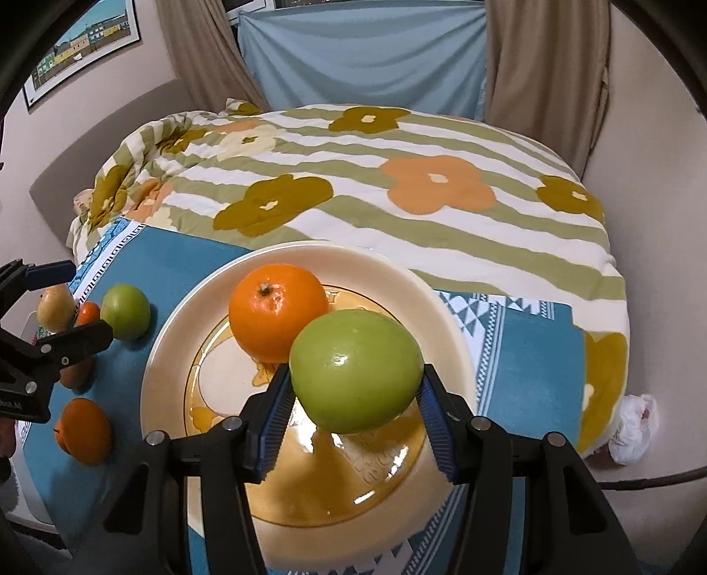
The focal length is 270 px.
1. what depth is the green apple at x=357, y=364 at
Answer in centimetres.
8.8 centimetres.
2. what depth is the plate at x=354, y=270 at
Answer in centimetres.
18.3 centimetres.
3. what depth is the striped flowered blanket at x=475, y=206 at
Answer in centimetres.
52.7 centimetres.
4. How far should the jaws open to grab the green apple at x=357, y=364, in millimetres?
48 millimetres.
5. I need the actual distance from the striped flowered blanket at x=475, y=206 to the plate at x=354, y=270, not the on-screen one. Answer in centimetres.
47.3 centimetres.
